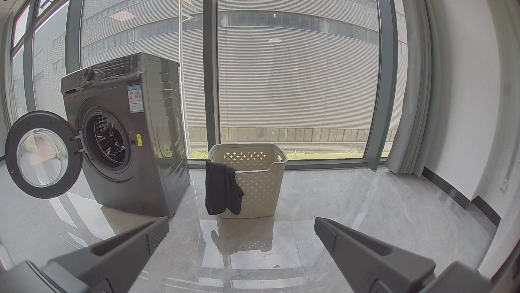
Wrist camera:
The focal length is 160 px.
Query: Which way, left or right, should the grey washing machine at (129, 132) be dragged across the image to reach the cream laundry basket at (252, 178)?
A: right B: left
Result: A
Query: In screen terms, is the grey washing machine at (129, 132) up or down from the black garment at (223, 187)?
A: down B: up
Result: B
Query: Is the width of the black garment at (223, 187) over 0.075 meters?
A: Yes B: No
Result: A
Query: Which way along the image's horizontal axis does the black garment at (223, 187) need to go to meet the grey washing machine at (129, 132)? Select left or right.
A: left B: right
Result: A
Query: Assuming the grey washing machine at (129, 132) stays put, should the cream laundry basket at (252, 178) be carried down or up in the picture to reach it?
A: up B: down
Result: A
